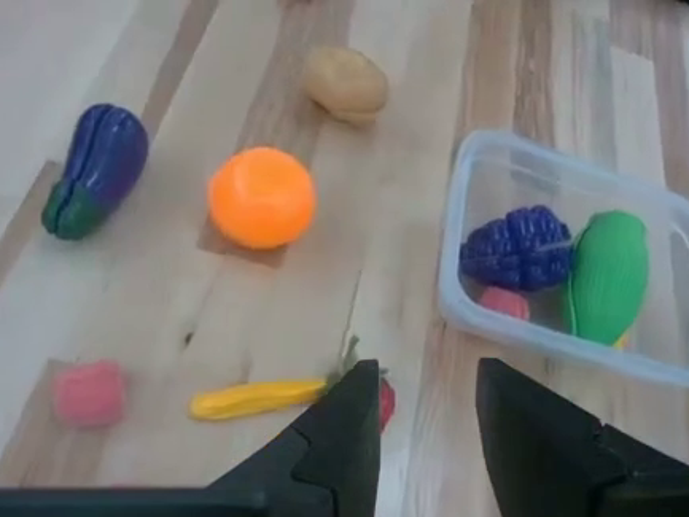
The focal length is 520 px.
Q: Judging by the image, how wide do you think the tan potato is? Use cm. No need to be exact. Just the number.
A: 6
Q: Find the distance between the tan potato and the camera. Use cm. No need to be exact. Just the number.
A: 31
